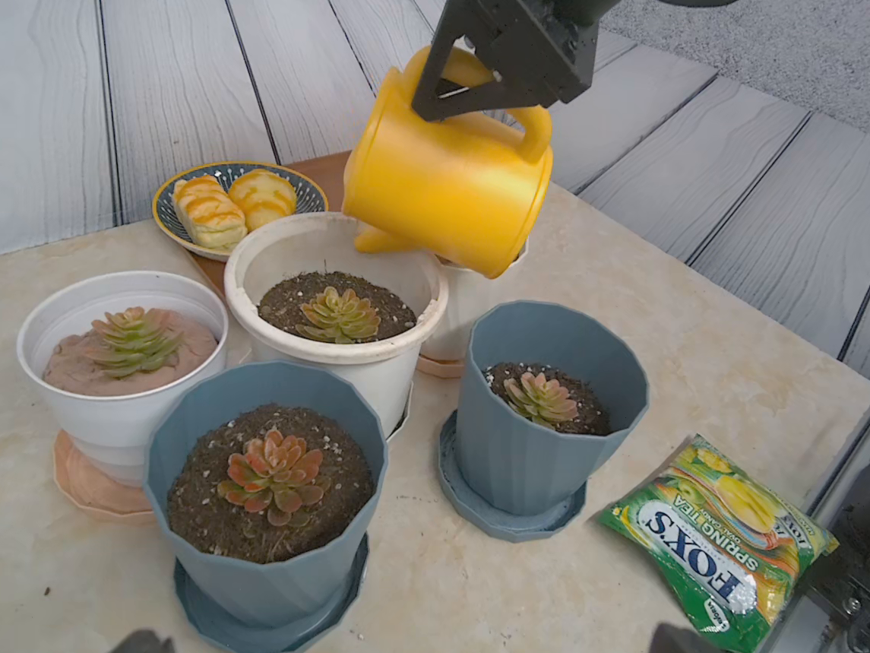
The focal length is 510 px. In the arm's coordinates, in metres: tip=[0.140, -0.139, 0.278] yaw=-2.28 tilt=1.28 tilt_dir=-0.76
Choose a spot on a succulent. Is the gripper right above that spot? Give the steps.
Succulent: at (337, 315)
Where the gripper would land: below the image
Offset right in the image ≈ -0.021 m
Offset up in the image ≈ 0.260 m
Image right, in the arm's axes = (cos(yaw), sin(yaw)) = (cos(-2.28), sin(-2.28)) = (-0.651, -0.759)
Image up, in the arm's axes = (-sin(yaw), cos(yaw)) = (0.759, -0.651)
Move = offset right · image right + offset up · image up = -0.021 · (-0.651, -0.759) + 0.260 · (0.759, -0.651) = (0.211, -0.153) m
Goal = tip + move = (0.140, -0.139) + (0.211, -0.153) = (0.351, -0.292) m
Length of the move = √(0.211² + (-0.153)²) = 0.261 m
Lined up (within 0.02 m)? 0.261 ≥ 0.02, so no
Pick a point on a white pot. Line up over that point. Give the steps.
White pot: at (386, 378)
Where the gripper would land: below the image
Offset right in the image ≈ 0.017 m
Offset up in the image ≈ 0.216 m
Image right, in the arm's axes = (cos(yaw), sin(yaw)) = (cos(-2.28), sin(-2.28)) = (-0.651, -0.759)
Image up, in the arm's axes = (-sin(yaw), cos(yaw)) = (0.759, -0.651)
Move = offset right · image right + offset up · image up = 0.017 · (-0.651, -0.759) + 0.216 · (0.759, -0.651) = (0.153, -0.154) m
Goal = tip + move = (0.140, -0.139) + (0.153, -0.154) = (0.293, -0.293) m
Length of the move = √(0.153² + (-0.154)²) = 0.217 m
Lined up before moving (within 0.02 m)? 0.217 ≥ 0.02, so no
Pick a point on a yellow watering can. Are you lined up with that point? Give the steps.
Yellow watering can: at (447, 187)
Where the gripper would land: below the image
Offset right in the image ≈ 0.041 m
Offset up in the image ≈ 0.263 m
Image right, in the arm's axes = (cos(yaw), sin(yaw)) = (cos(-2.28), sin(-2.28)) = (-0.651, -0.759)
Image up, in the arm's axes = (-sin(yaw), cos(yaw)) = (0.759, -0.651)
Move = offset right · image right + offset up · image up = 0.041 · (-0.651, -0.759) + 0.263 · (0.759, -0.651) = (0.173, -0.202) m
Goal = tip + move = (0.140, -0.139) + (0.173, -0.202) = (0.313, -0.341) m
Length of the move = √(0.173² + (-0.202)²) = 0.266 m
Lined up (within 0.02 m)? 0.266 ≥ 0.02, so no
